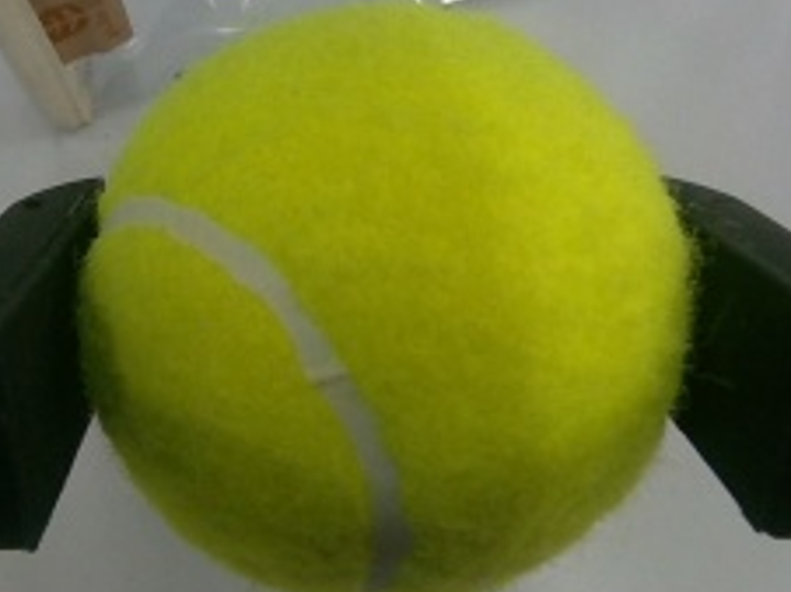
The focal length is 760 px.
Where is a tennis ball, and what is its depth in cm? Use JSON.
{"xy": [383, 299], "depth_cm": 7.0}
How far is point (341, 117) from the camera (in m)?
0.077
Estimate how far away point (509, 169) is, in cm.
7.4
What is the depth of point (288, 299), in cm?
7.1
